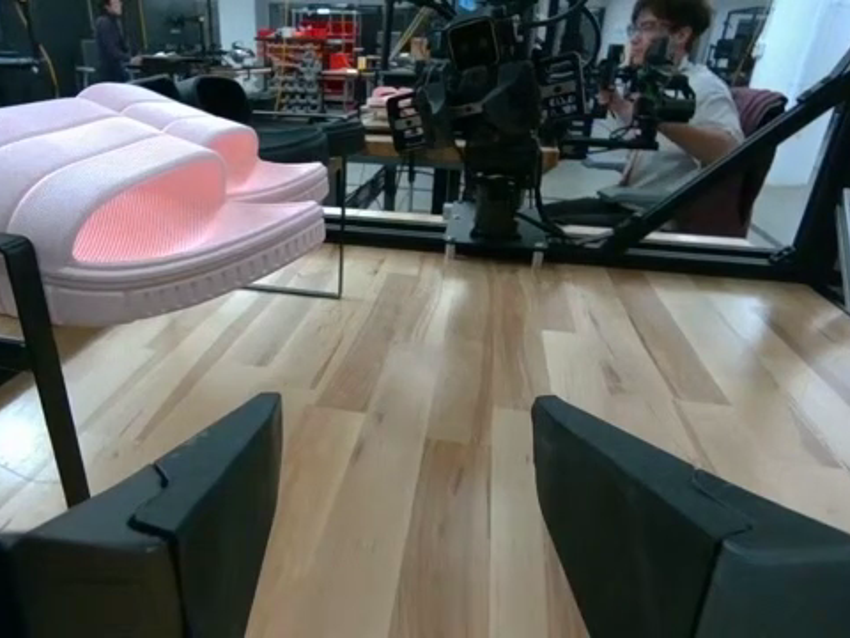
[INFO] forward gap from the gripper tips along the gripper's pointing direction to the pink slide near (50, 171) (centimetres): 10.0
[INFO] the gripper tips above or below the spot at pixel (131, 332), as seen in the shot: below
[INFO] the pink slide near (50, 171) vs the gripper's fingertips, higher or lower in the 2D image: higher
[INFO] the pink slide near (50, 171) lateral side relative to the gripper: left
